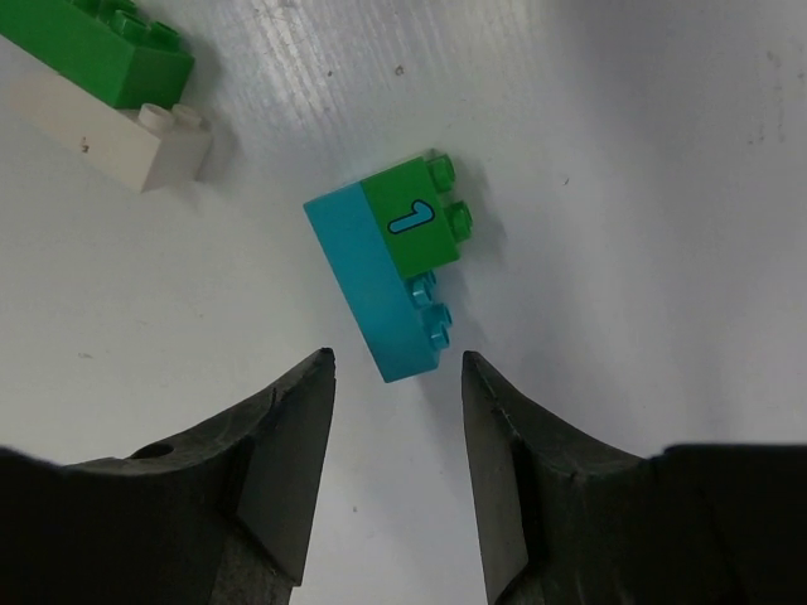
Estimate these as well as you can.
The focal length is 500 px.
How much more must the gripper move forward for its fingers to be level with the teal-and-green brick @ (x=380, y=284), in inches?
Answer:
0.7 inches
State the lateral offset of the teal-and-green brick @ (x=380, y=284) with respect to the gripper tips. Use inches.
Answer:
left 0.2 inches
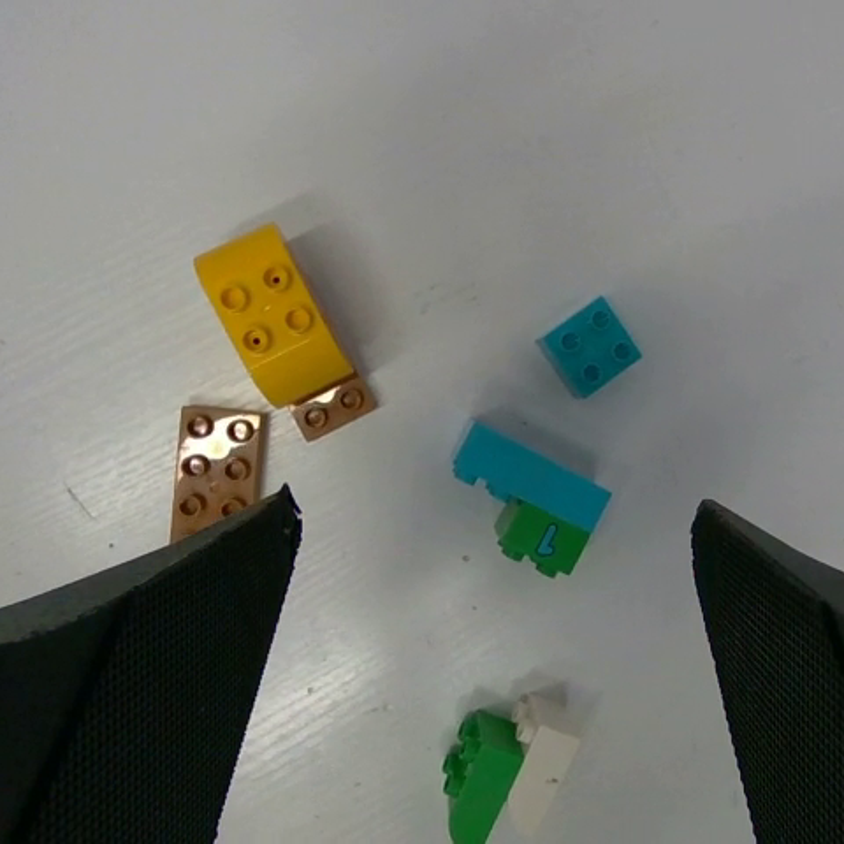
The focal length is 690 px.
How much more must the gripper move forward for its fingers to be level with the yellow brick @ (x=275, y=317), in inches?
Answer:
4.0 inches
State the lateral offset of the brown plate @ (x=218, y=468) with respect to the gripper tips. Use inches.
Answer:
left 4.6 inches
